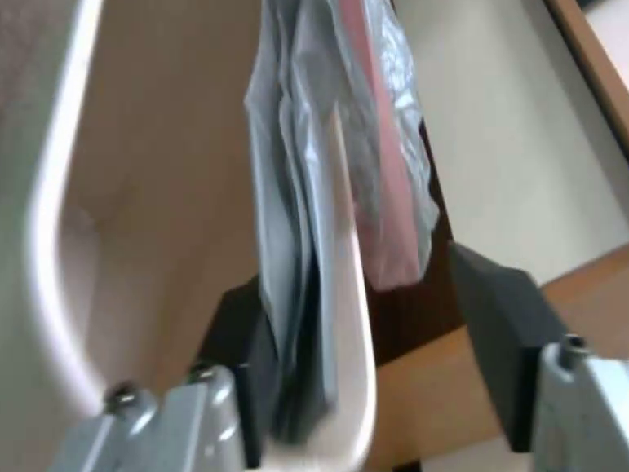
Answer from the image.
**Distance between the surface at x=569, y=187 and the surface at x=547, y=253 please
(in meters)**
0.047

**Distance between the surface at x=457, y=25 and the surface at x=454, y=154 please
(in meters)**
0.133

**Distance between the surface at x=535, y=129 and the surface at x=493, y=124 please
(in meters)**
0.042

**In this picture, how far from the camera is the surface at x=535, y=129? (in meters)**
0.357

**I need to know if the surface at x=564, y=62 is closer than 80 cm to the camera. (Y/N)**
Y

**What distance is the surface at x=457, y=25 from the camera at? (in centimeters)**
45.9

